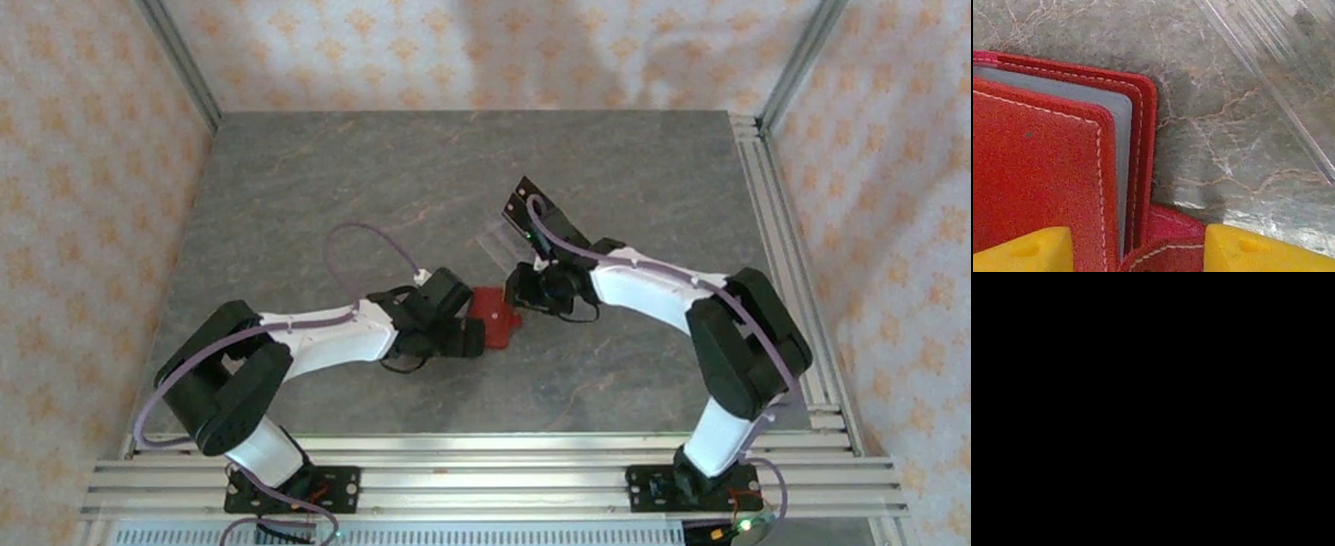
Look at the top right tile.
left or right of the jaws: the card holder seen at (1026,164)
Left.
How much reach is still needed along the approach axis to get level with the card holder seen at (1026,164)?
2.6 cm.
